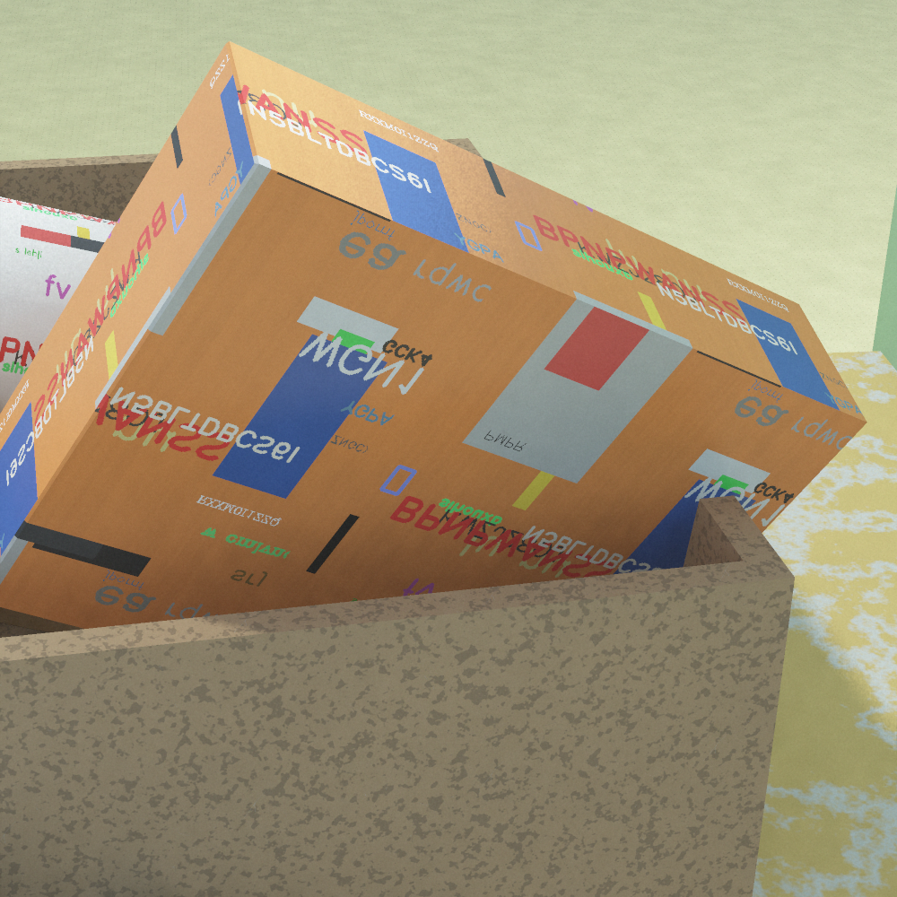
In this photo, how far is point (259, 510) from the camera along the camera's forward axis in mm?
503

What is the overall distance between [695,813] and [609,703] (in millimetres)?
54

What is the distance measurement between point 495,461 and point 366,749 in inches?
3.52

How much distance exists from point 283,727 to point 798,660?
340 millimetres

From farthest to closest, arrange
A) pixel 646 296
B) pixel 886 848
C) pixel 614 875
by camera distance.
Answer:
pixel 886 848 > pixel 614 875 > pixel 646 296

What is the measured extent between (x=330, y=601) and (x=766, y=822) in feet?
0.74

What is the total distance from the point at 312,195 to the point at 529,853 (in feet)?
0.70

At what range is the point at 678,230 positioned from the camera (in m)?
2.98

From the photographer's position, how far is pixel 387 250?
45.1cm

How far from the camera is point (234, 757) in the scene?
486 millimetres

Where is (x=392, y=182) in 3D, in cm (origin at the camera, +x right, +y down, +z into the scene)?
(-1.5, -6.9, 46.1)

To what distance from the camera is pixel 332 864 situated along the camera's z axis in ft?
1.68

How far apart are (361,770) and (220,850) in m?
0.05

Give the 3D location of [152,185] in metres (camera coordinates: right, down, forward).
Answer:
(-0.080, -0.071, 0.480)

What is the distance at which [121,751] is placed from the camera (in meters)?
0.48

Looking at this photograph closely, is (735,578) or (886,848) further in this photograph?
(886,848)

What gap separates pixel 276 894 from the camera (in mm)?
512

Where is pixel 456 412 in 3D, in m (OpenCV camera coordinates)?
(0.002, -0.010, 0.494)

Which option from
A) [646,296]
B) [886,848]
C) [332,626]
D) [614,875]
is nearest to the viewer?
[332,626]

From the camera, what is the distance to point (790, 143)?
3407 mm

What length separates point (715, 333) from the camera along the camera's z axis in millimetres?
514
